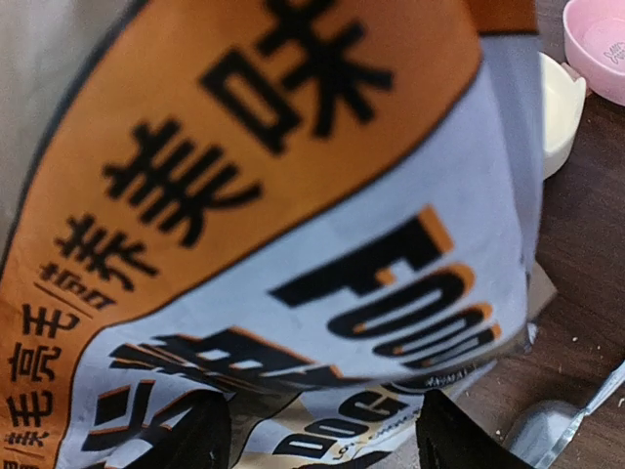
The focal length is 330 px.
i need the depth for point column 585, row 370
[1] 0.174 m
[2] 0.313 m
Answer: [1]
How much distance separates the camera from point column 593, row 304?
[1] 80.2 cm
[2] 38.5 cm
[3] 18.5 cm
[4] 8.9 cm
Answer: [3]
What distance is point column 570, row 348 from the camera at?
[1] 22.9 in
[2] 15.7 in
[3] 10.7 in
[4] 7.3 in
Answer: [4]
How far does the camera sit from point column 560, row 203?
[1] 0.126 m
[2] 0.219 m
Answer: [2]
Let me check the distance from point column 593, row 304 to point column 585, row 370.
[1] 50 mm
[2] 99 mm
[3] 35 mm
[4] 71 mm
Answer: [1]
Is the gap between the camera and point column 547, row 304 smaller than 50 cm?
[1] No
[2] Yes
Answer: [2]
